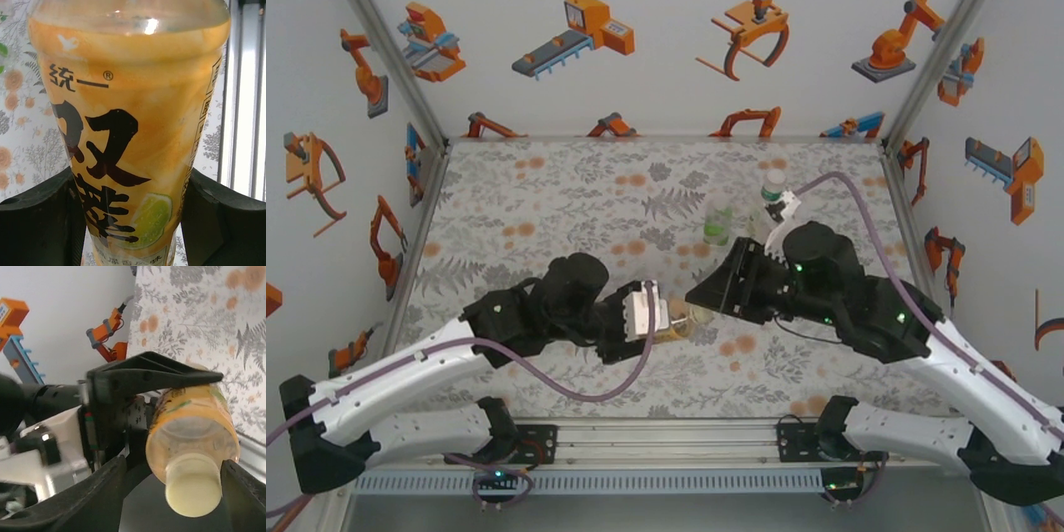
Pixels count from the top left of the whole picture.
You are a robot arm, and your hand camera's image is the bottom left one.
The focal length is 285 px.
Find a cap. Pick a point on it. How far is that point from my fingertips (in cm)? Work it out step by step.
Where the fingertips would meet: at (173, 463), depth ≈ 14.9 cm
Cap: at (193, 487), depth ≈ 14.6 cm
Ahead = object depth - fingertip depth = 14.6 - 14.9 = -0.3 cm
Right of the fingertips ≈ 1.0 cm
Down from the fingertips ≈ 1.2 cm
Distance = √(ahead² + right² + down²) = √((-0.3)² + 1.0² + 1.2²) = 1.6 cm
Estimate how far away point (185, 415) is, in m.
0.18
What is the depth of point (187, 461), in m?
0.15
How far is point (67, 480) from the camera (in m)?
0.16
